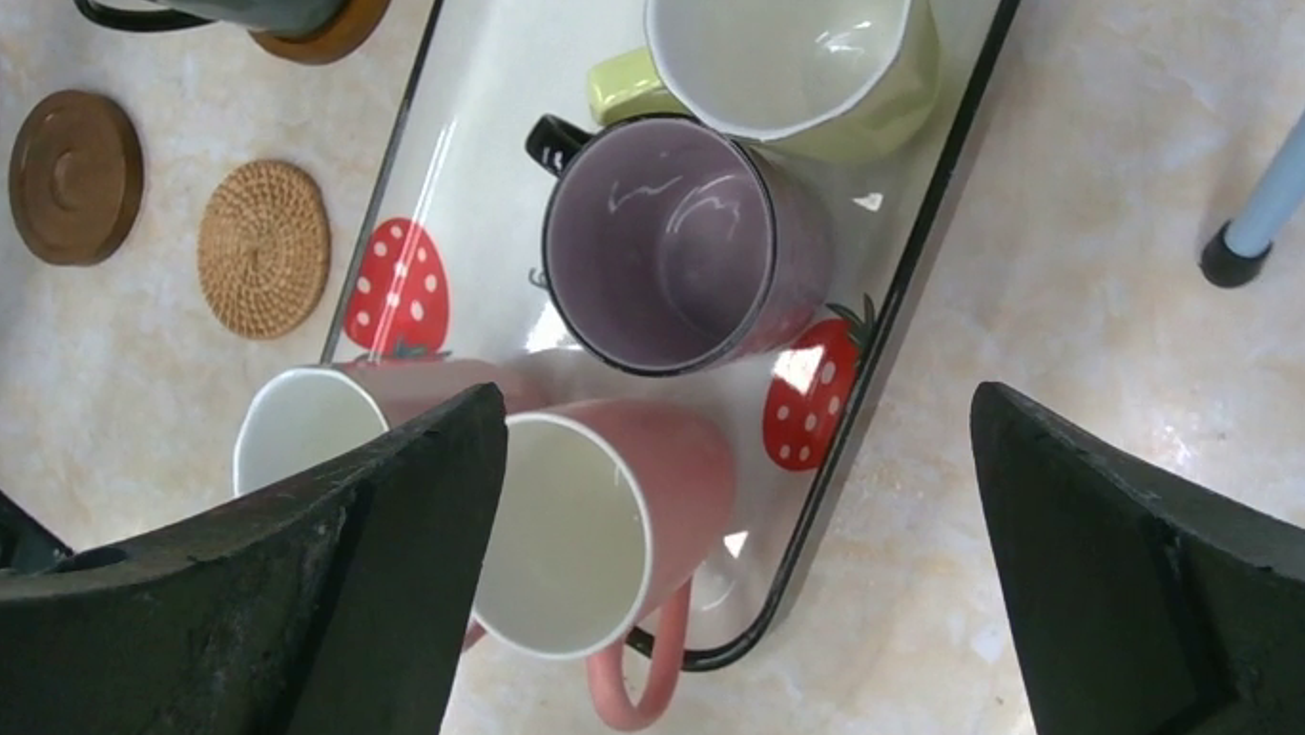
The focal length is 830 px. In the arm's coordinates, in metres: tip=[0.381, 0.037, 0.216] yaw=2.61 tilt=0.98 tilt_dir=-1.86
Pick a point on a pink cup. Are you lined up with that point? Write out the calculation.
Pink cup: pixel (621, 472)
Spot straight below the gripper: (907, 370)
Gap right in the image ≈ -0.085 m
Gap up in the image ≈ -0.034 m
Image right, in the arm's axes = (cos(yaw), sin(yaw)) = (cos(2.61), sin(2.61)) = (-0.862, 0.507)
Image up, in the arm's axes = (-sin(yaw), cos(yaw)) = (-0.507, -0.862)
Move = gap right × image right + gap up × image up = -0.085 × (-0.862, 0.507) + (-0.034) × (-0.507, -0.862) = (0.091, -0.014) m
Target = tip + move = (0.381, 0.037) + (0.091, -0.014) = (0.472, 0.023) m
Distance to move = √(0.091² + (-0.014)²) = 0.092 m
Lined up (within 0.02 m)? 0.092 ≥ 0.02, so no
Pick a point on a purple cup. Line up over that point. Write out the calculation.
Purple cup: pixel (689, 235)
Spot straight below the gripper: (907, 370)
Gap right in the image ≈ -0.092 m
Gap up in the image ≈ 0.057 m
Image right, in the arm's axes = (cos(yaw), sin(yaw)) = (cos(2.61), sin(2.61)) = (-0.862, 0.507)
Image up, in the arm's axes = (-sin(yaw), cos(yaw)) = (-0.507, -0.862)
Move = gap right × image right + gap up × image up = -0.092 × (-0.862, 0.507) + 0.057 × (-0.507, -0.862) = (0.050, -0.096) m
Target = tip + move = (0.381, 0.037) + (0.050, -0.096) = (0.431, -0.059) m
Distance to move = √(0.050² + (-0.096)²) = 0.108 m
Already lined up (within 0.02 m)? 0.108 ≥ 0.02, so no
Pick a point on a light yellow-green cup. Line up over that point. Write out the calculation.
Light yellow-green cup: pixel (790, 52)
Spot straight below the gripper: (907, 370)
Gap right in the image ≈ -0.041 m
Gap up in the image ≈ 0.128 m
Image right, in the arm's axes = (cos(yaw), sin(yaw)) = (cos(2.61), sin(2.61)) = (-0.862, 0.507)
Image up, in the arm's axes = (-sin(yaw), cos(yaw)) = (-0.507, -0.862)
Move = gap right × image right + gap up × image up = -0.041 × (-0.862, 0.507) + 0.128 × (-0.507, -0.862) = (-0.030, -0.131) m
Target = tip + move = (0.381, 0.037) + (-0.030, -0.131) = (0.351, -0.094) m
Distance to move = √((-0.030)² + (-0.131)²) = 0.134 m
Already lined up (within 0.02 m)? 0.134 ≥ 0.02, so no
